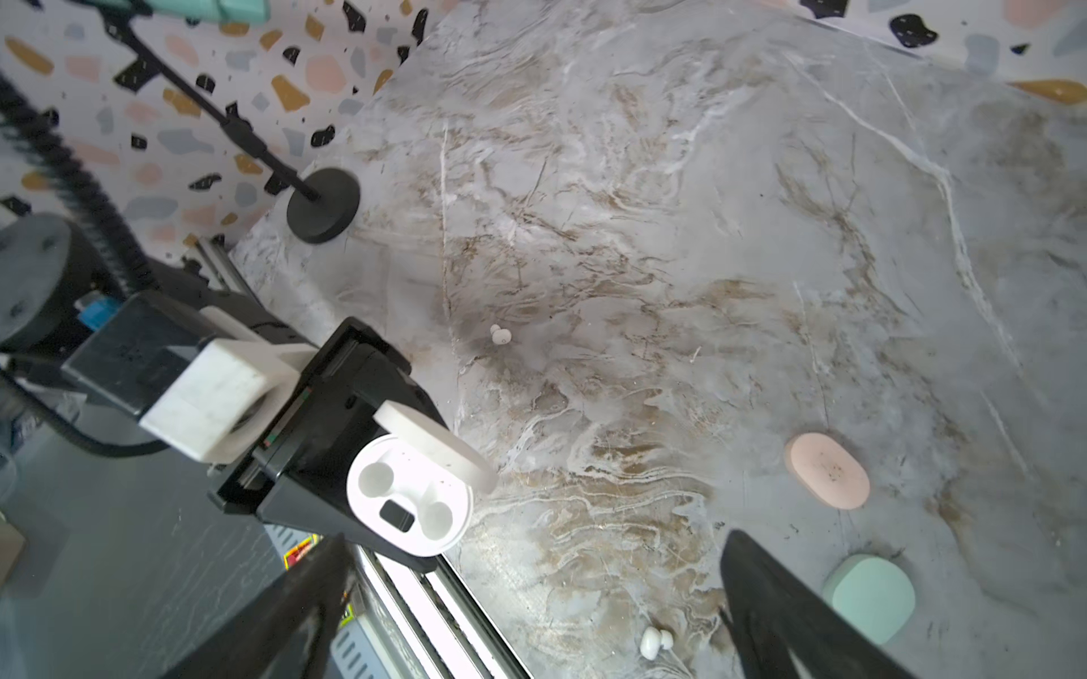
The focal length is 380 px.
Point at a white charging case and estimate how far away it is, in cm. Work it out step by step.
Location: (416, 468)
Edges: (362, 449), (469, 519)
Apparent span = sqrt((469 - 362)^2 + (519 - 449)^2) = 128 px
Physical span: about 5.8 cm
Depth = focal length * physical span / apparent span = 380 * 5.8 / 128 = 17.2 cm
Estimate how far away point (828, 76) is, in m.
0.431
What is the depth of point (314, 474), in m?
0.187
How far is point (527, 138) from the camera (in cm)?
51.0
